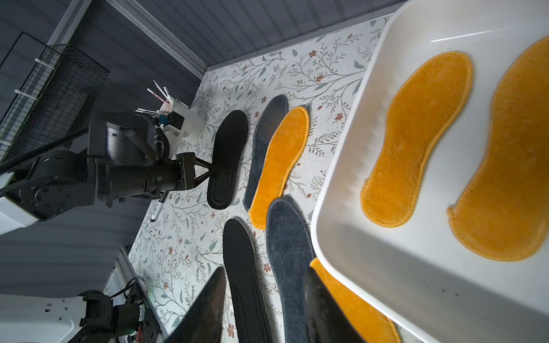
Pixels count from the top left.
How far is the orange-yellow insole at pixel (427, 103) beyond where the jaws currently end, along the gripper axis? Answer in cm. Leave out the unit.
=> 20.4
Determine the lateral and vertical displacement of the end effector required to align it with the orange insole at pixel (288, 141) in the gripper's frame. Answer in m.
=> 0.042 right / 0.038 down
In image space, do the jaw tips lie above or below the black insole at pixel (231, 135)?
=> Below
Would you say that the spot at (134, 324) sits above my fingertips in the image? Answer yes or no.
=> No
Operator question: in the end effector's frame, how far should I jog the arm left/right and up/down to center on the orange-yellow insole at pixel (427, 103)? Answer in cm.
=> 21.3 right / 4.6 up
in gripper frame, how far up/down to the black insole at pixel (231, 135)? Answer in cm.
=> 6.6 down
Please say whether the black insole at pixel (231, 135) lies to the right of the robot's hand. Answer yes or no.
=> No
